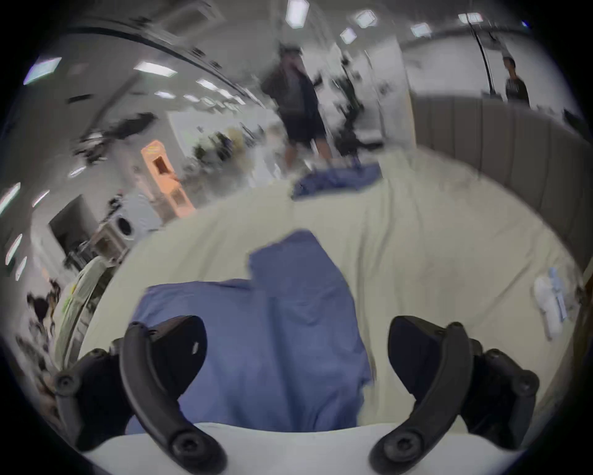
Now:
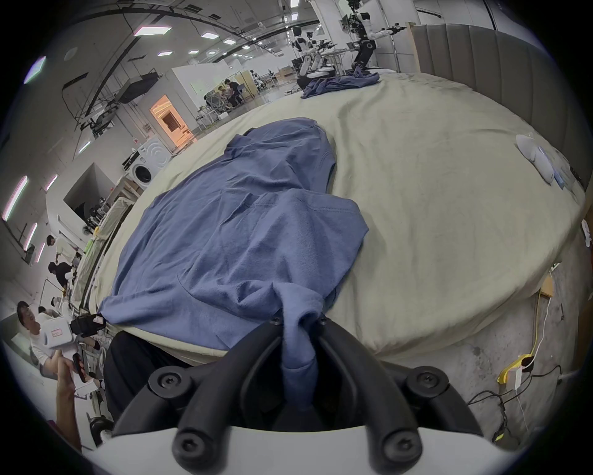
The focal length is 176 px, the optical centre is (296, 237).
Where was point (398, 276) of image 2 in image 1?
out of view
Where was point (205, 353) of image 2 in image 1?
out of view
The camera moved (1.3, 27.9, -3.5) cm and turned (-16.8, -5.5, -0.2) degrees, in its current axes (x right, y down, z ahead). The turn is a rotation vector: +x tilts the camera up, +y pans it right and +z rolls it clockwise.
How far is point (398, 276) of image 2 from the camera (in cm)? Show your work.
In image 1: out of view, so can't triangulate
Depth ≈ 12.3 cm
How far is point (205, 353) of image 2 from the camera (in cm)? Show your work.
In image 1: out of view, so can't triangulate
Depth ≈ 12.1 cm
